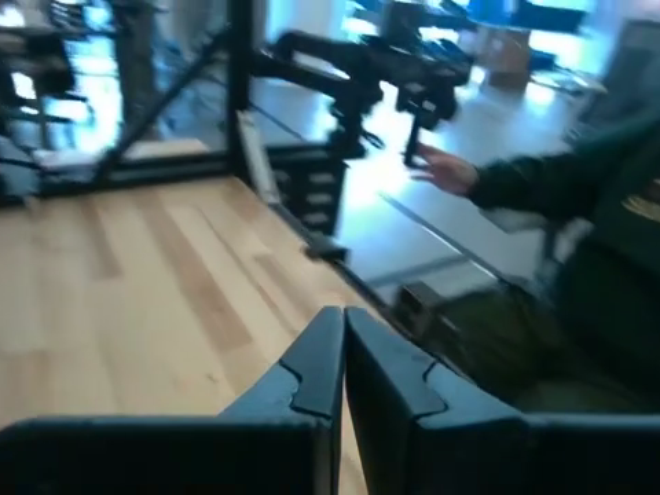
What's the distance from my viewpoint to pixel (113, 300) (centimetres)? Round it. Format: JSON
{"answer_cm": 48}
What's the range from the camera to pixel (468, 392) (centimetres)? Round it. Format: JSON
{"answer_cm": 7}
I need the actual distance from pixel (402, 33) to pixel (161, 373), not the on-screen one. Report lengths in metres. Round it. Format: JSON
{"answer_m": 0.68}
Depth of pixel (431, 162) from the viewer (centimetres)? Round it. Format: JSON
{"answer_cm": 82}
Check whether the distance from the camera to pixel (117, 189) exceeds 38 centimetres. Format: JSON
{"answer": true}
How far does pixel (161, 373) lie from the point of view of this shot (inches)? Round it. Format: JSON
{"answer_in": 16}
